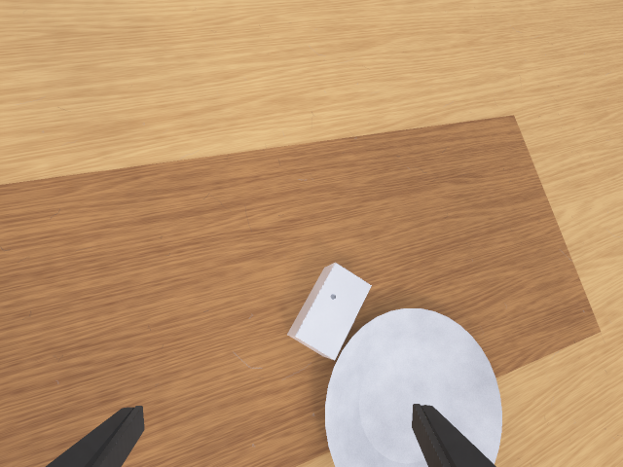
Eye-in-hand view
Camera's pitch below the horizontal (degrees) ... 70
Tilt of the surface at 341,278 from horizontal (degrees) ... 0
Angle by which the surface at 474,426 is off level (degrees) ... 31
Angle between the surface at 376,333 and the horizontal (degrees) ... 31
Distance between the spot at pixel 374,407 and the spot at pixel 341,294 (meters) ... 0.10
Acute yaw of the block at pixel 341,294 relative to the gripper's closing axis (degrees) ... 60
